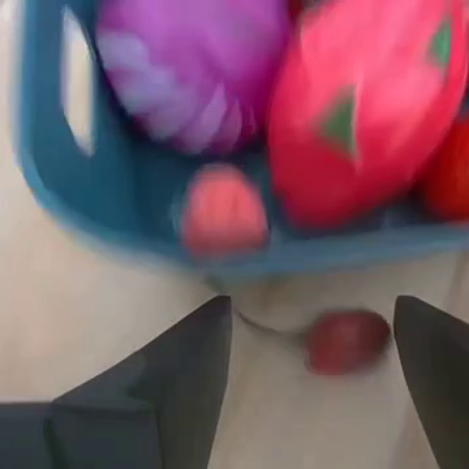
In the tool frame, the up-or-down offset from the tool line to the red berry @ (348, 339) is 0.3 in down.
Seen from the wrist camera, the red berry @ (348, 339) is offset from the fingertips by 0.3 in to the right.
